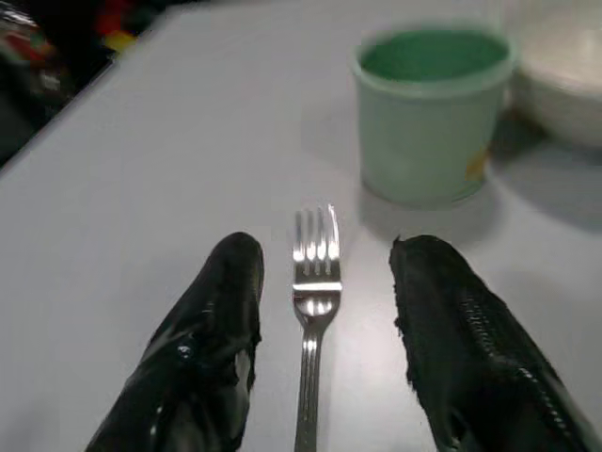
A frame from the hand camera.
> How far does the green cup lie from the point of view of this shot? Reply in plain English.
The z-distance from the camera to the green cup is 18.7 centimetres.
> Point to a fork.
(x=315, y=312)
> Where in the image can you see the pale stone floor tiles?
This photo doesn't show any pale stone floor tiles.
